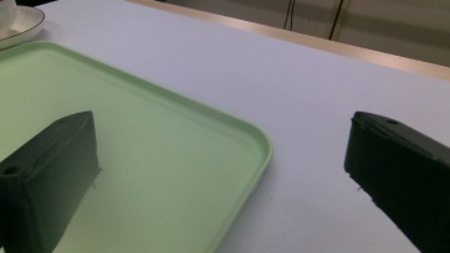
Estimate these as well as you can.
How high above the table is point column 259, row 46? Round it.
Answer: 0cm
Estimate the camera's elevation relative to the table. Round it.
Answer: 18cm
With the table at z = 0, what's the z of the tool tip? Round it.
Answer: 10cm
